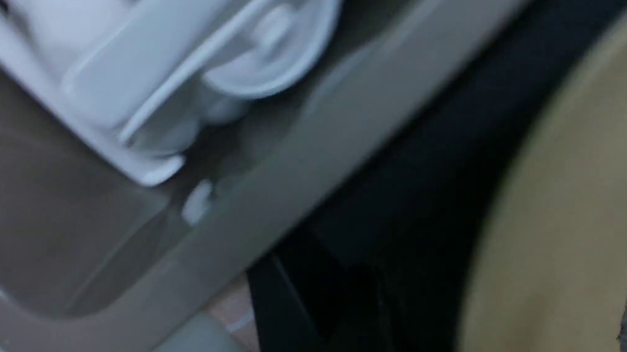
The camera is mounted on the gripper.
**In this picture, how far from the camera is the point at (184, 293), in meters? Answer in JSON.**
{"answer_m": 0.132}

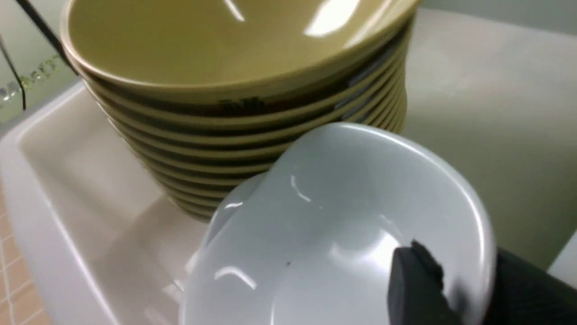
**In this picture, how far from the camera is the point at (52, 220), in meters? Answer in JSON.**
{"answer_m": 0.293}

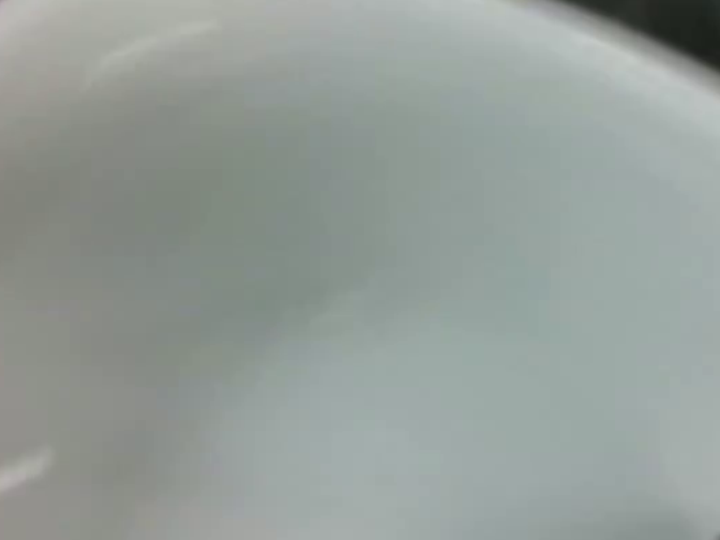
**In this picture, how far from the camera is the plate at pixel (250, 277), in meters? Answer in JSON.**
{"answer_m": 0.128}

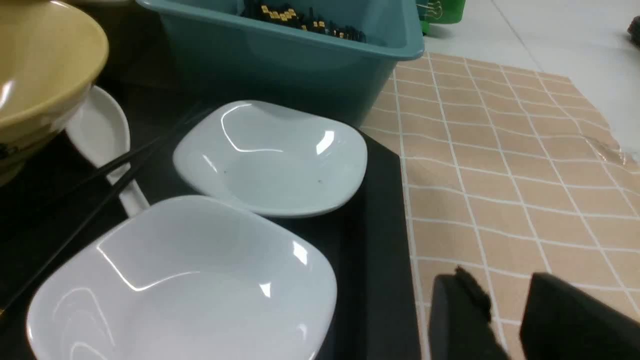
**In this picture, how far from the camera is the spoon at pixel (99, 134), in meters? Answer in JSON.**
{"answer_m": 0.351}

